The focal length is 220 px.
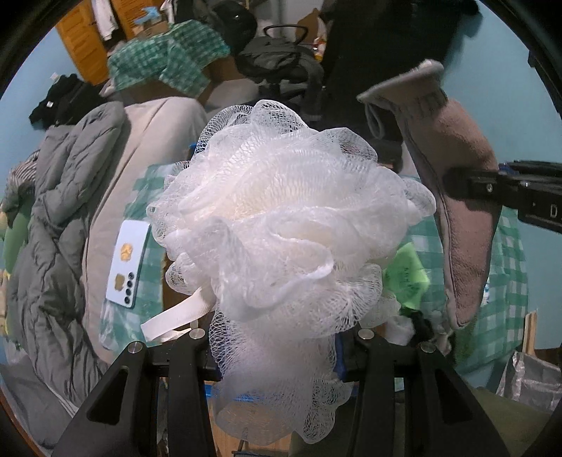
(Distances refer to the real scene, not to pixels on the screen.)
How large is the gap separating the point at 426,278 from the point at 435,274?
0.02 metres

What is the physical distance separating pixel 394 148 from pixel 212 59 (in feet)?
5.05

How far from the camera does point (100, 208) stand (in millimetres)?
647

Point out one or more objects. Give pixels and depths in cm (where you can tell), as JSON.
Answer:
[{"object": "pale blue phone", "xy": [128, 264], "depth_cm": 31.5}, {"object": "glove", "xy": [464, 211], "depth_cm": 10.7}, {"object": "grey quilted jacket", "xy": [59, 225]}]

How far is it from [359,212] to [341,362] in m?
0.06

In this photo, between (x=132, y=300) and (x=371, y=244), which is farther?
(x=132, y=300)

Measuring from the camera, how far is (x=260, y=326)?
0.08 metres

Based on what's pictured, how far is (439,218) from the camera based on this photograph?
127mm

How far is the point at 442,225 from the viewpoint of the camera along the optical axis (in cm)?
12.5

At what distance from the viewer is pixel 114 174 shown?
70.2 cm

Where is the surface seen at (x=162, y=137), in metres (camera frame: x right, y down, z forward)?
(-0.511, -0.433, 0.765)

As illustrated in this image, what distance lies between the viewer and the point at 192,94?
1163 mm

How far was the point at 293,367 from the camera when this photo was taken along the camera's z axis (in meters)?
0.08

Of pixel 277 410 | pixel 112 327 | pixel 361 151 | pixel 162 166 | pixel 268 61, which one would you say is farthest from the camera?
pixel 268 61

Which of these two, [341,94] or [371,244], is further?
[341,94]

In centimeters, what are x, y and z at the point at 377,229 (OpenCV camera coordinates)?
(4.2, -0.3, 8.6)

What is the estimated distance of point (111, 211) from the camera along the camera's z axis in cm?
64.6
